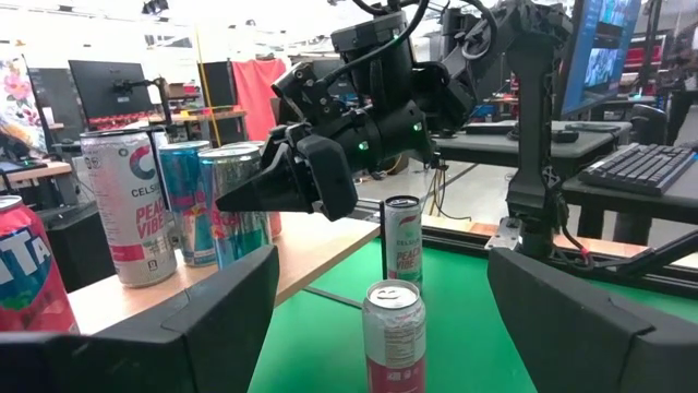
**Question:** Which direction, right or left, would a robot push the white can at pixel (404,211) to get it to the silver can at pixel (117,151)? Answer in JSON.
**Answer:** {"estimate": "left"}

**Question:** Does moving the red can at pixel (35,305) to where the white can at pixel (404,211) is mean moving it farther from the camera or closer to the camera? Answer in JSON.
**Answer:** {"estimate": "farther"}

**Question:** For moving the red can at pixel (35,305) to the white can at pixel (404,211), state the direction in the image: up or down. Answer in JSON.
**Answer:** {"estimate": "up"}

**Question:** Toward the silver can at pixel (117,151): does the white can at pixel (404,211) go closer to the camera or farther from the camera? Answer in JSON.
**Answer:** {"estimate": "closer"}

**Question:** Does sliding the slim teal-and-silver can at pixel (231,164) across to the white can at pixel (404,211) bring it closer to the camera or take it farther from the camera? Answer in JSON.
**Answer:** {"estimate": "farther"}

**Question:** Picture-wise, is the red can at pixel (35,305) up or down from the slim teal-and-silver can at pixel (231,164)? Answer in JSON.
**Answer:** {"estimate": "down"}

